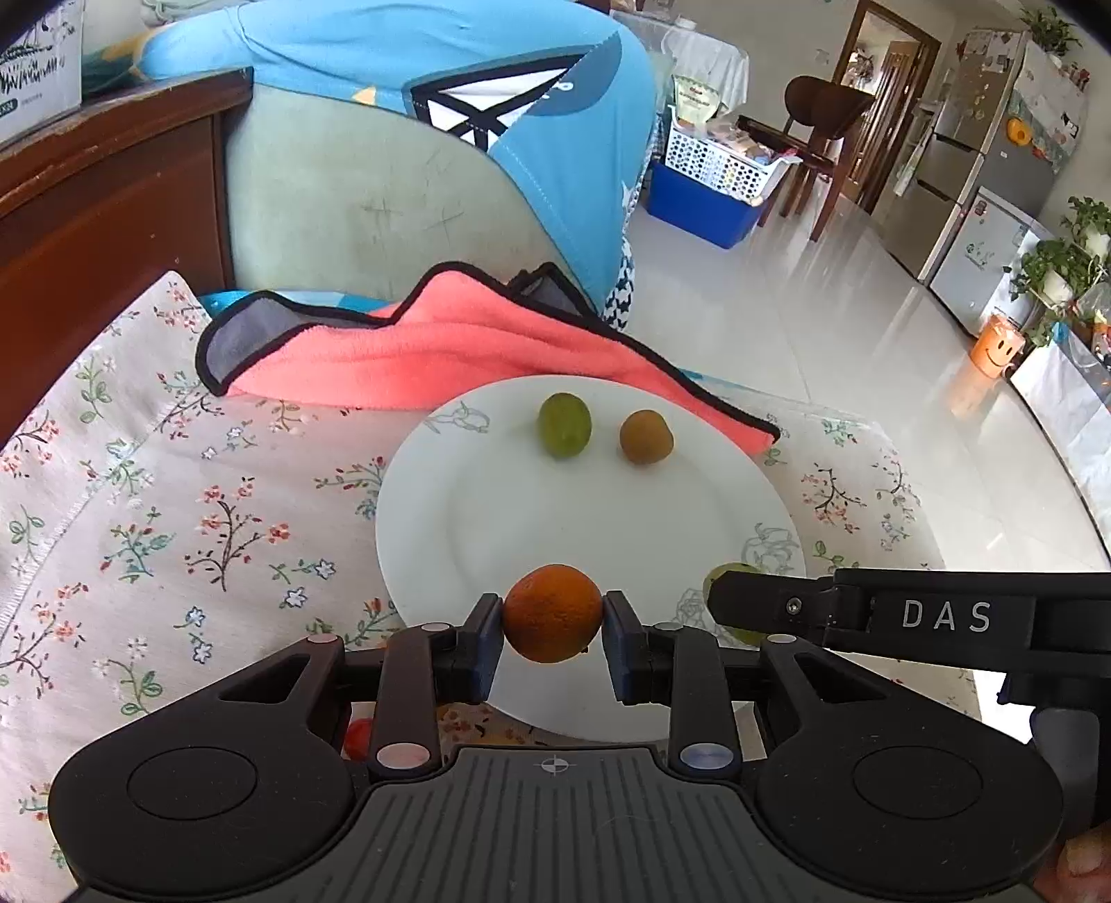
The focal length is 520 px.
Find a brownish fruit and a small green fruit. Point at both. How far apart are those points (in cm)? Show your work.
Brownish fruit: pixel (645, 437), depth ≈ 26.6 cm
Small green fruit: pixel (564, 426), depth ≈ 25.6 cm
Offset in the image plane ≈ 4.2 cm
Depth offset = 26.6 - 25.6 = 1.0 cm
Total distance = √(offset in the image plane² + depth offset²) = √(4.2² + 1.0²) = 4.3 cm
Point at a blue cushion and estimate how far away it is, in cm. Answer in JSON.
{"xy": [416, 62], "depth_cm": 23.7}
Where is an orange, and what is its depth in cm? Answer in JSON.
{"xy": [553, 612], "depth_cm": 14.0}
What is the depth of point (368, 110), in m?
0.26
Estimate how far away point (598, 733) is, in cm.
16.8
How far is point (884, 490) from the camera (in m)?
0.33
